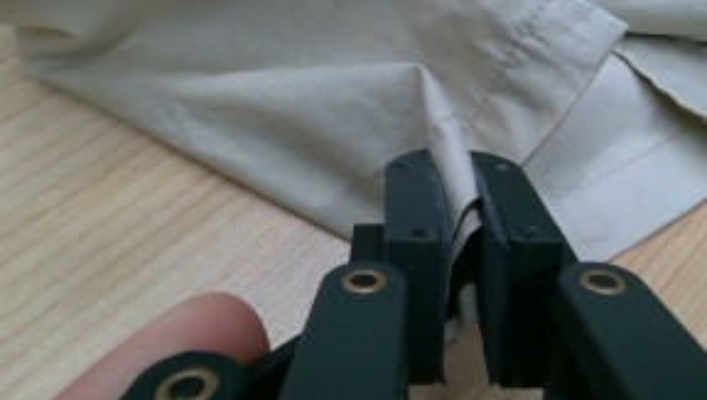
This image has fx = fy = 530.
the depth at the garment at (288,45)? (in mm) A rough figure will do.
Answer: 109 millimeters.
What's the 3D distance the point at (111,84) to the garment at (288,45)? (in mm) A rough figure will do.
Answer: 39 millimeters.
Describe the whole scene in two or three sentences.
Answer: A piece of beige cloth with stitched hems lies across a pale wood-grain surface. Two black gripper jaws hold a fold of it, and the black arms behind them have brass-coloured rings at their joints. A fingertip shows at the lower left.
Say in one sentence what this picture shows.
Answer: A black gripper is pinching a fold of beige stitched fabric on a light wood-grain surface.
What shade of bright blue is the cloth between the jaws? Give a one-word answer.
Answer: Beige
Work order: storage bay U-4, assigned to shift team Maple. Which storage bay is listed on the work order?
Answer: The work order lists storage bay U-4.
